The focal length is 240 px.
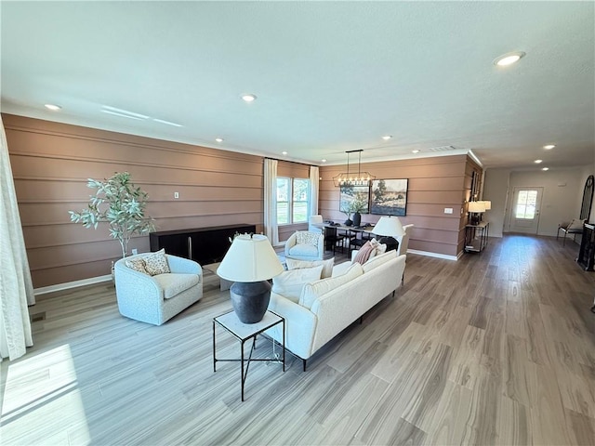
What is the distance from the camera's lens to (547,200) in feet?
31.1

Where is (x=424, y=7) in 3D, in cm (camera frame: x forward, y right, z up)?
(138, 74, 126)

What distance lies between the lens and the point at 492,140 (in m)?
4.59

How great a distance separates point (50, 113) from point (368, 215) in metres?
7.15

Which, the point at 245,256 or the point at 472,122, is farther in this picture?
the point at 472,122

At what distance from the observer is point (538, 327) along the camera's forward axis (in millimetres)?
2883

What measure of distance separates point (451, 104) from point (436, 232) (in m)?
4.11

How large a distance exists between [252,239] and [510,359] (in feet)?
9.14

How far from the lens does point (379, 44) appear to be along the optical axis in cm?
173

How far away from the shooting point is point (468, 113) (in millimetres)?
3143

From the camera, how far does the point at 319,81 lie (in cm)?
231

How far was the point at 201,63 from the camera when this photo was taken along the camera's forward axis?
80.4 inches

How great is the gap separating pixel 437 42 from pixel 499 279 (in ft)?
15.4

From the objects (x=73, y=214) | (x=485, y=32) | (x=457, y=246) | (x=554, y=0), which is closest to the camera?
(x=554, y=0)

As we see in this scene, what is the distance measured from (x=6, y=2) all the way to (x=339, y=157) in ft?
21.1

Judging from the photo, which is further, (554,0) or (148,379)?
(148,379)

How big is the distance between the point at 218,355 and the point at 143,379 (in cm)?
62

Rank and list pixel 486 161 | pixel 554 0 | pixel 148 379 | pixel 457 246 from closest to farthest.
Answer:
pixel 554 0 < pixel 148 379 < pixel 457 246 < pixel 486 161

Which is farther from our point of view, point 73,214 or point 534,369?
point 73,214

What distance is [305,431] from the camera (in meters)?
1.60

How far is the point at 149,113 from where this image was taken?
340cm

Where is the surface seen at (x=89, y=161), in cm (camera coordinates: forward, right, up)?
(388, -340, 101)

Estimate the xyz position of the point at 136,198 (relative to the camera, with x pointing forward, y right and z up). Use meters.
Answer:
(3.79, -2.59, 0.39)
